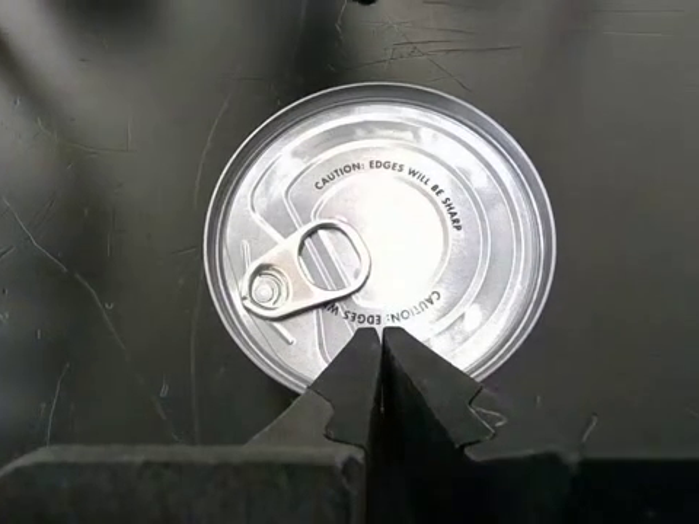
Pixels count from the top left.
Between the spot at (645, 237) and the spot at (347, 302), the nearer to the camera turns out to be the spot at (347, 302).
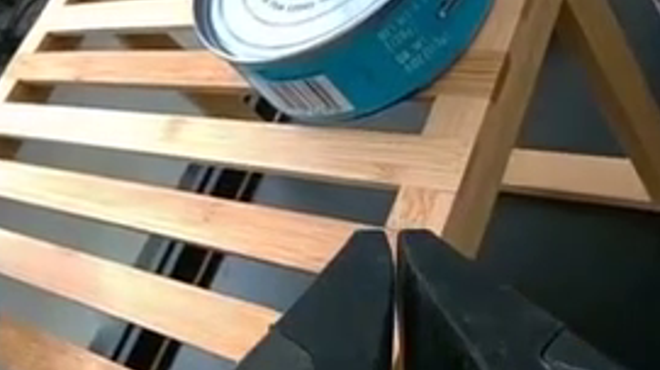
Between the spot at (86, 115) and the spot at (395, 222), the nearer to the camera turns out to be the spot at (395, 222).
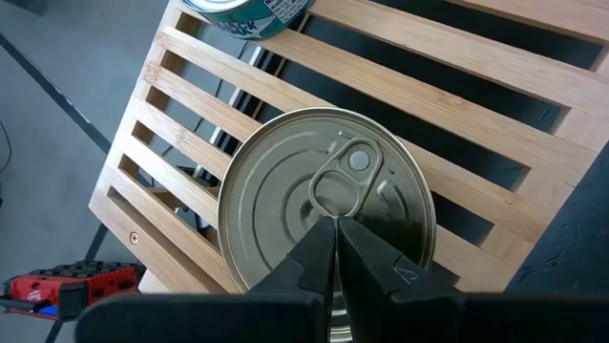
Between the spot at (68, 328) and the spot at (320, 16), the nearer to the camera turns out to be the spot at (320, 16).
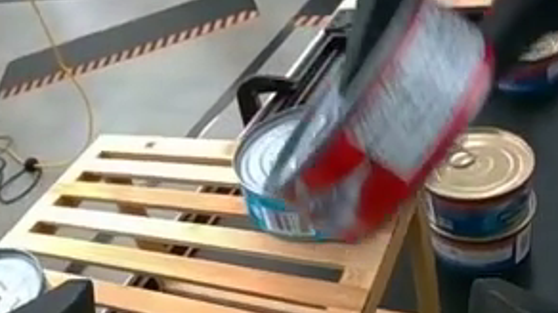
Between the spot at (44, 90) and the spot at (159, 247), the nearer to the camera turns out to be the spot at (159, 247).
